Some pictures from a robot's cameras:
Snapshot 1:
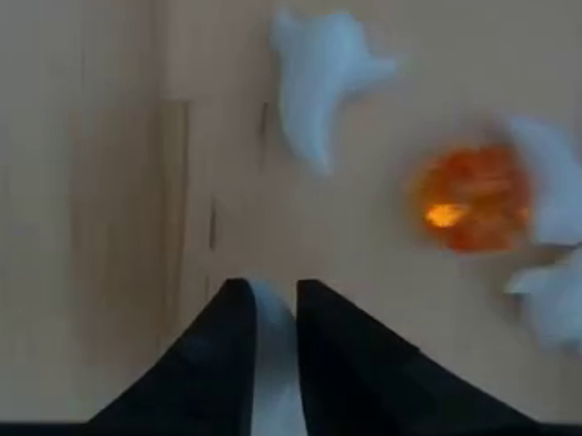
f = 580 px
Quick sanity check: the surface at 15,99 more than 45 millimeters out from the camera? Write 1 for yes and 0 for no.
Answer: 1
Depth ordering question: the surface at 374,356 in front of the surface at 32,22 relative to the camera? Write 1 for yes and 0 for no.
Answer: 1
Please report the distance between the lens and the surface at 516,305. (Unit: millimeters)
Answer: 140 millimeters
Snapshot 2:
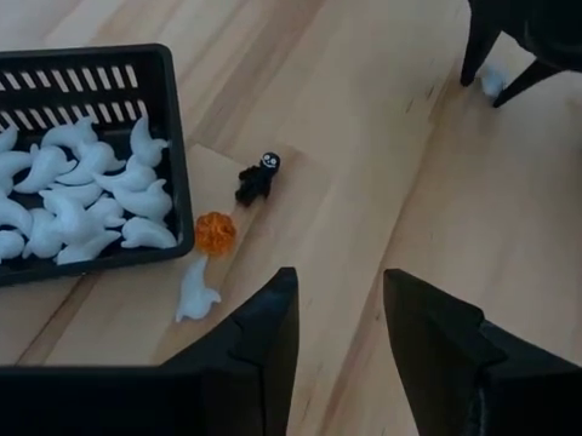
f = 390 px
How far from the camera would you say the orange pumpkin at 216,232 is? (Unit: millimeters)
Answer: 220 millimeters
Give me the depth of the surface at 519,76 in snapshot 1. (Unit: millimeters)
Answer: 134 millimeters
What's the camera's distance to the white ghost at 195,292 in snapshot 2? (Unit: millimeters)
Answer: 211 millimeters
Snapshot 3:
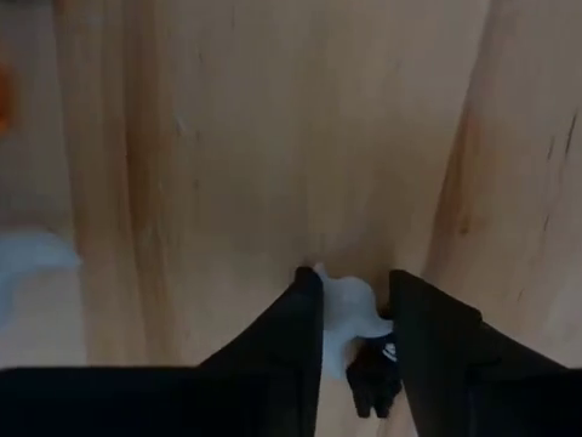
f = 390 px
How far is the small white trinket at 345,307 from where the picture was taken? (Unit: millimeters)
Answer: 104 millimeters
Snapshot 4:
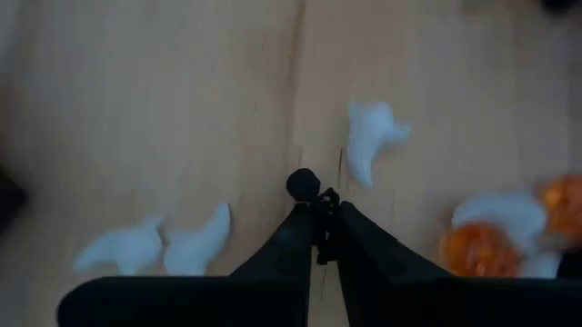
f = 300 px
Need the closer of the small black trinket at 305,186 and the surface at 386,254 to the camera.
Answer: the surface at 386,254
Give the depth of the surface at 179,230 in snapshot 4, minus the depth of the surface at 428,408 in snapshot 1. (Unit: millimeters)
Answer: 53 millimeters
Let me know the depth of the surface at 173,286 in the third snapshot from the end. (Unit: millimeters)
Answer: 215 millimeters
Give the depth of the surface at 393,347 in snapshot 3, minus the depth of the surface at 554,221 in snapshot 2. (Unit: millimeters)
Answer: -149 millimeters
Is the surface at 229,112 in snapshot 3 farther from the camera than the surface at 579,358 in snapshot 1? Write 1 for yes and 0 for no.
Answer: 0
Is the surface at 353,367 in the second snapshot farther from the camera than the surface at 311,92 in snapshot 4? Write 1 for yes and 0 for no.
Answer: 1
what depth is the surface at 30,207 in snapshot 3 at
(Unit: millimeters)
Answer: 97 millimeters
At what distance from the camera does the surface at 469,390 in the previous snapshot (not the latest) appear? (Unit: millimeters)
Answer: 62 millimeters
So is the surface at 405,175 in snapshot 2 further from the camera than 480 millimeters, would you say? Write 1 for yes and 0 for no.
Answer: 0
